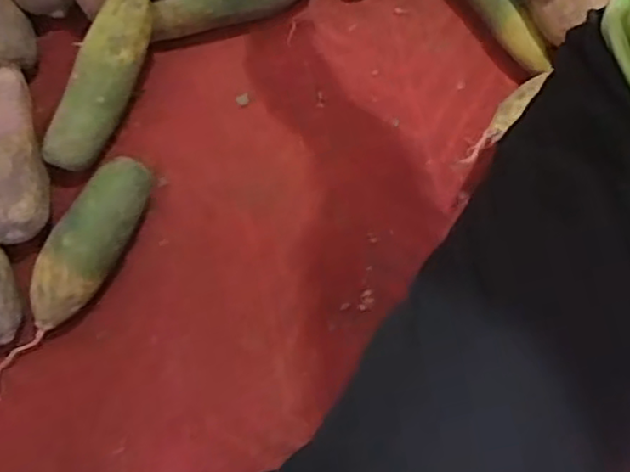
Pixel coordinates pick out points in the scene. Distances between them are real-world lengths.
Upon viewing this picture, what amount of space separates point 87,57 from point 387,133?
30.4cm

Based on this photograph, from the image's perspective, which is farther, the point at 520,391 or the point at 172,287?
the point at 172,287

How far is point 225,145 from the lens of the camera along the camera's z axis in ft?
2.33

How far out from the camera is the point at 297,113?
712 millimetres

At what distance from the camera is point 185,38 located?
71.9 centimetres

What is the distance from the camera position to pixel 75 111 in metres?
0.66

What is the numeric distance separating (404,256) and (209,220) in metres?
0.20

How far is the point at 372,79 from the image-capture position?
71.3 cm

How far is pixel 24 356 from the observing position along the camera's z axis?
67.8cm

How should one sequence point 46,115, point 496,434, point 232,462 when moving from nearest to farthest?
point 496,434
point 232,462
point 46,115

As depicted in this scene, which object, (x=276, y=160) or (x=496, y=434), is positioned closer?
(x=496, y=434)

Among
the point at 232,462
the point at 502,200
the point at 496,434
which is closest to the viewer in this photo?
the point at 496,434

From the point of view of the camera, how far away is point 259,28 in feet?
2.40

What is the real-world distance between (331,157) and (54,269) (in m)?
0.28

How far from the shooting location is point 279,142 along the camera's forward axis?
707mm

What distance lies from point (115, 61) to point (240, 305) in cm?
26.7

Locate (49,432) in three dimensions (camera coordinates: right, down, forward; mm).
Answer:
(-245, 182, 667)

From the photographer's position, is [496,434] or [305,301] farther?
[305,301]

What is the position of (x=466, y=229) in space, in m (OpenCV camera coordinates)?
(0.082, -0.004, 0.362)

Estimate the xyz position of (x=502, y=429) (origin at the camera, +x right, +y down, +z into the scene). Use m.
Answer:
(0.087, 0.089, 0.313)

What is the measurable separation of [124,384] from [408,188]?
13.22 inches

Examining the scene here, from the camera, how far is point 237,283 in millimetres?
687

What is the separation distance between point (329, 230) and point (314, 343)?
0.11 metres
